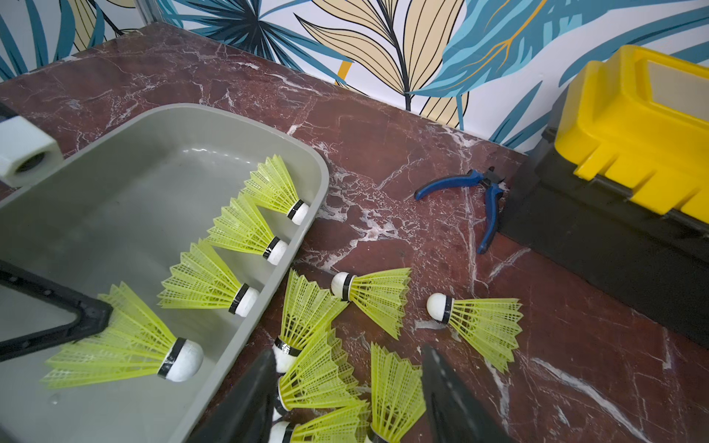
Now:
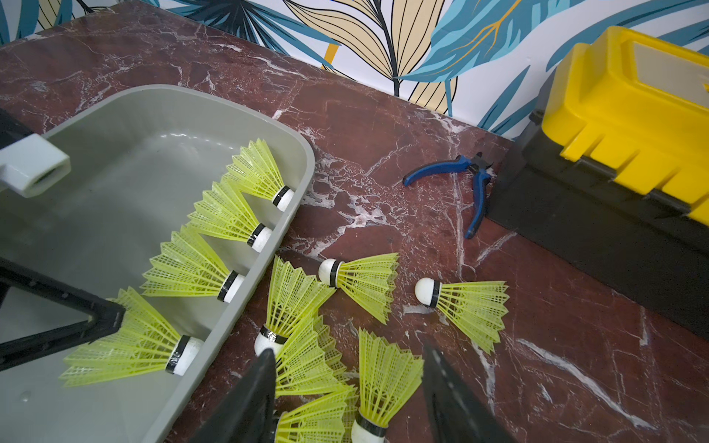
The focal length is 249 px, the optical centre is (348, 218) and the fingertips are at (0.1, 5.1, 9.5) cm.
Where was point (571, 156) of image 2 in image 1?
[585, 175]
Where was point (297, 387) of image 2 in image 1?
[310, 400]
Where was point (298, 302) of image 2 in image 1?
[312, 315]
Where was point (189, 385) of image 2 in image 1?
[208, 396]
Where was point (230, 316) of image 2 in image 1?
[248, 328]
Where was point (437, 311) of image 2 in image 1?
[449, 327]
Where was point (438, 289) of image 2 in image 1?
[450, 305]
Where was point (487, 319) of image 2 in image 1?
[500, 338]
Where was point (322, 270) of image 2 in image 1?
[335, 283]
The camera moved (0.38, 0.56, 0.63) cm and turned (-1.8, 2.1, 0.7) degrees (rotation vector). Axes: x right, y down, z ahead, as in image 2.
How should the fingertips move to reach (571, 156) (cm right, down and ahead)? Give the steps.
Same point in image 1: (585, 175)
Lens distortion: small, but non-square pixels can throw off triangulation
Depth by eye ≈ 21.4 cm
Right of the camera ≈ 19.2 cm
Down from the camera ≈ -5.0 cm
From the fingertips = (right, down, depth) - fingertips = (19.2, -5.0, 21.4) - (0.1, 5.1, 9.5) = (19.1, -10.1, 11.9) cm
Between the fingers? no
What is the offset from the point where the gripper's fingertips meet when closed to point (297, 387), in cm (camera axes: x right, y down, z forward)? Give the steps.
Same point in image 1: (310, 400)
Lens distortion: small
Without the rotation = (310, 400) rotated by (1.8, -2.1, -0.7) degrees = (304, 390)
Shift in x = 304 - 297 = 7 px, too small to triangulate
Depth by eye ≈ 18.5 cm
Right of the camera ≈ -3.8 cm
Down from the camera ≈ 11.7 cm
From the fingertips = (right, down, depth) - fingertips = (-3.8, 11.7, 18.5) - (0.1, 5.1, 9.5) = (-3.9, 6.6, 9.0) cm
Between the fingers? no
